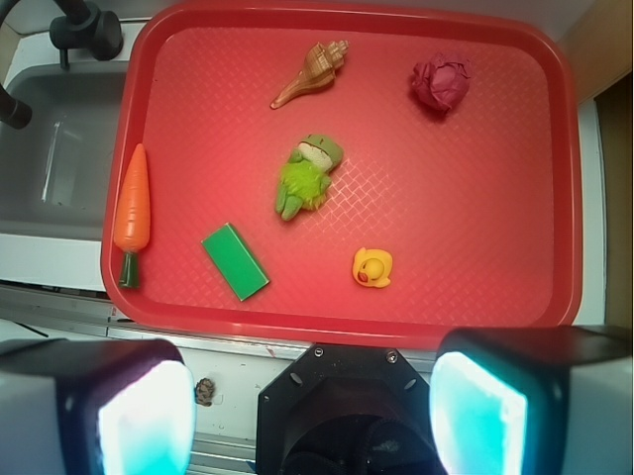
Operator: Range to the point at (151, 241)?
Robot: That's 292 mm.
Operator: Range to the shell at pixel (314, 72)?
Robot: That's 282 mm.
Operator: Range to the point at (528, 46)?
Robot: That's 283 mm.
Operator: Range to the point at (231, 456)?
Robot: That's 280 mm.
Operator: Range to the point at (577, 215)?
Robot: That's 263 mm.
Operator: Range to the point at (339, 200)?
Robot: That's 287 mm.
